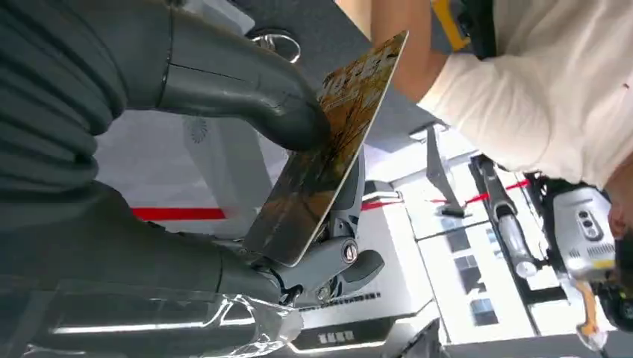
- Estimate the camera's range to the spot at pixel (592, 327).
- Approx. 1.312 m
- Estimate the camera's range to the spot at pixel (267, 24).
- Approx. 1.495 m
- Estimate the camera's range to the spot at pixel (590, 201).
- Approx. 1.310 m
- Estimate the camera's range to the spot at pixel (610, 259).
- Approx. 1.254 m
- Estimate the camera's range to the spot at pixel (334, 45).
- Approx. 1.783 m
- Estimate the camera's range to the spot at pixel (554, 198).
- Approx. 1.414 m
